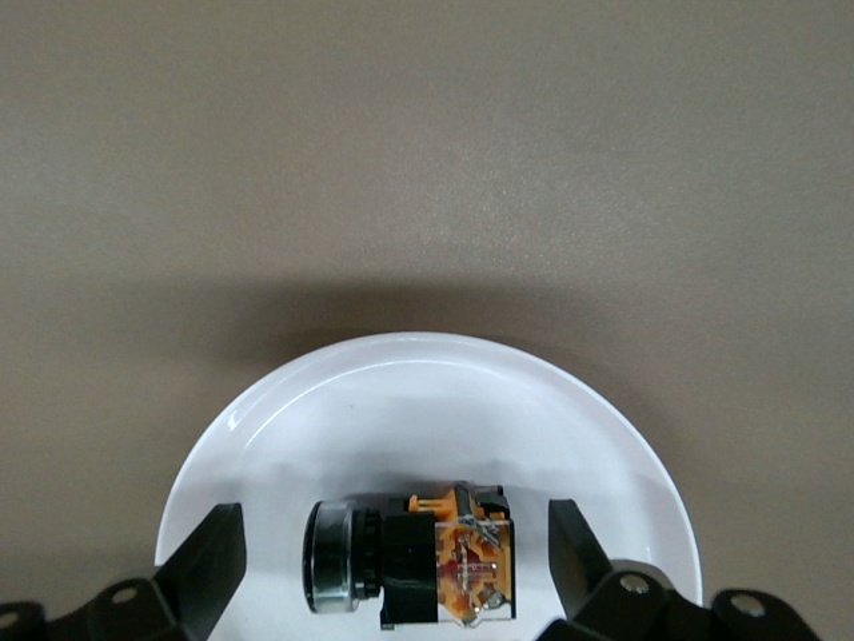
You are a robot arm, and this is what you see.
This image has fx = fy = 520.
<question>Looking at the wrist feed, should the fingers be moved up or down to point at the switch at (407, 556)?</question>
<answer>down</answer>
